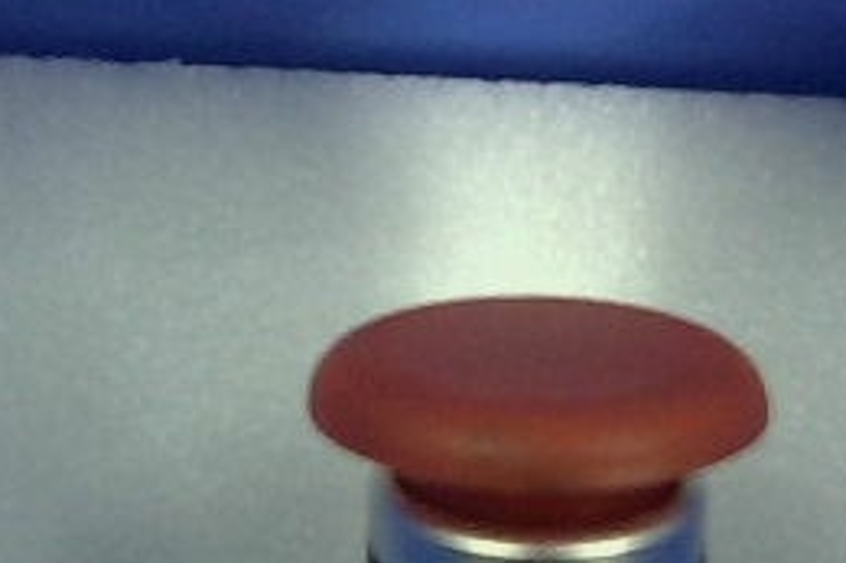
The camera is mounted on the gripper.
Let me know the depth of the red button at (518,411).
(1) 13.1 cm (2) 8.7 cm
(1)
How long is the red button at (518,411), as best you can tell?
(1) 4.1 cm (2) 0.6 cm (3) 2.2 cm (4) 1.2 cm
(1)
